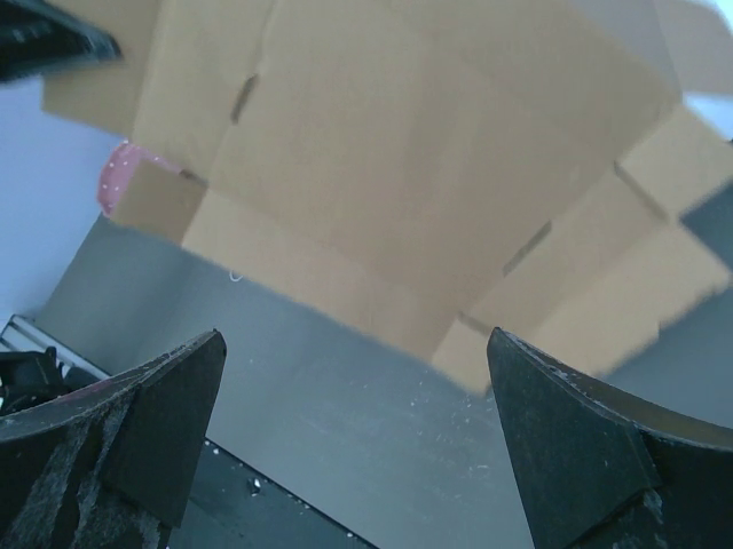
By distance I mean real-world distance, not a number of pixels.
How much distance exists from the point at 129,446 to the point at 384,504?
0.391 m

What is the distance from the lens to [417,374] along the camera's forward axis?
0.463 m

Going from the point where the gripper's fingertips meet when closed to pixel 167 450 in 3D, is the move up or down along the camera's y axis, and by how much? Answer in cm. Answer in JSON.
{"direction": "down", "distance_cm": 2.1}

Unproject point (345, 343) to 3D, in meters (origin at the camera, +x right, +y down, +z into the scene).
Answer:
(-0.024, 0.074, 0.506)

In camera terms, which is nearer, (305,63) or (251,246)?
(305,63)

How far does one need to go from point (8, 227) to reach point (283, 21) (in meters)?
0.674

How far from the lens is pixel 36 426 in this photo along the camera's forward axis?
7.2cm

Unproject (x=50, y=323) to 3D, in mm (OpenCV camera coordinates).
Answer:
(-509, 72, 716)

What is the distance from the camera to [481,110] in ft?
0.936

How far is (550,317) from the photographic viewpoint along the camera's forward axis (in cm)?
36.2

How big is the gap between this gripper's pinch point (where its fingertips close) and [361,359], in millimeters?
350

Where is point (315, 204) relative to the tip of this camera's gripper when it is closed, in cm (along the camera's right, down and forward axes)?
(-3.4, -7.5, 18.2)

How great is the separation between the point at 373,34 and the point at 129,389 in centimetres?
25.9

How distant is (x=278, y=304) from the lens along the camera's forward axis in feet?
1.842

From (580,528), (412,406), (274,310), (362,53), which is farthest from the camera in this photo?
(274,310)

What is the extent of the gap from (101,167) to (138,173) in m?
0.575

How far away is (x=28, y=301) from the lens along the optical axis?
761 mm

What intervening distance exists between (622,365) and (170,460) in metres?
0.402

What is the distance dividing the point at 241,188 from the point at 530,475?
28.6cm

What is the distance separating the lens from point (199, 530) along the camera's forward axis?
0.482m

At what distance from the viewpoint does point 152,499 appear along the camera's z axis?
0.099 metres

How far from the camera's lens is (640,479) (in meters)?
0.070

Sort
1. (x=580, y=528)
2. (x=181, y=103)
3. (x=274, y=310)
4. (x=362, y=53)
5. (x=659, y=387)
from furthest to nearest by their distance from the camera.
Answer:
(x=274, y=310) → (x=659, y=387) → (x=181, y=103) → (x=362, y=53) → (x=580, y=528)

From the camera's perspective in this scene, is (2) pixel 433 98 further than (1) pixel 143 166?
No

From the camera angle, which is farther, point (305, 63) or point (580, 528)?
point (305, 63)

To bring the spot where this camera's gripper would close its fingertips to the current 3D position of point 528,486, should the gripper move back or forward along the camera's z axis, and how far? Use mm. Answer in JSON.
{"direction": "back", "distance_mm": 34}

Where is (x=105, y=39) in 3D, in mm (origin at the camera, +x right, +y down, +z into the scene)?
(-168, -154, 286)
